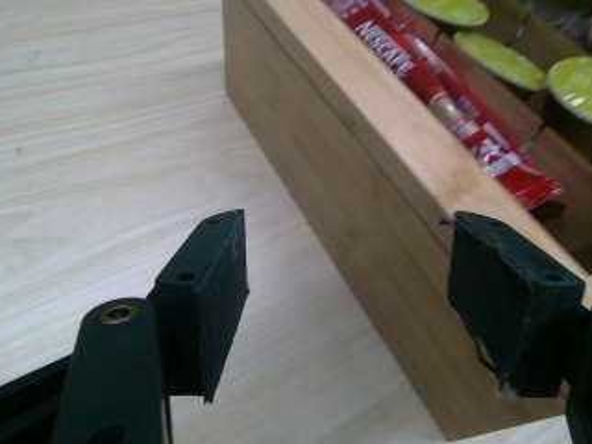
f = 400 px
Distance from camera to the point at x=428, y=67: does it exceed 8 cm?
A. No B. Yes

B.

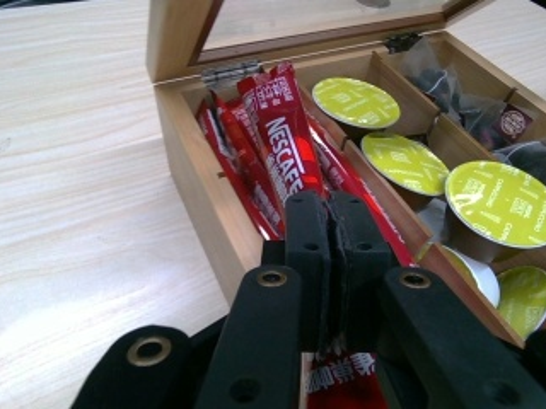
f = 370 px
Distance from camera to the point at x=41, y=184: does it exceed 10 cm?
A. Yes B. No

A.

